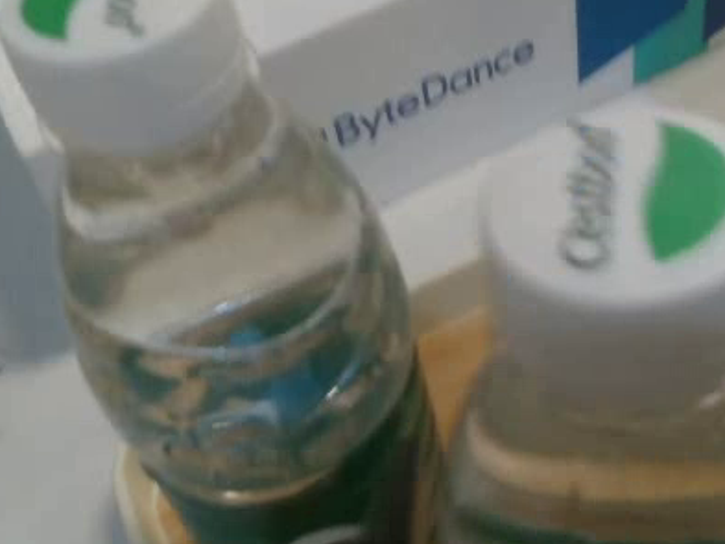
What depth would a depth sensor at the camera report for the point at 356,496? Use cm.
21.9 centimetres

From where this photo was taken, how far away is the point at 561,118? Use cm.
40.1 centimetres

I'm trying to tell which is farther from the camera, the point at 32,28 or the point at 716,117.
the point at 716,117

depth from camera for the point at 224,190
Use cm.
17.2 centimetres

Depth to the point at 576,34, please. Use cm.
37.7 centimetres

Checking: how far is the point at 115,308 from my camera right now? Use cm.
18.3 centimetres

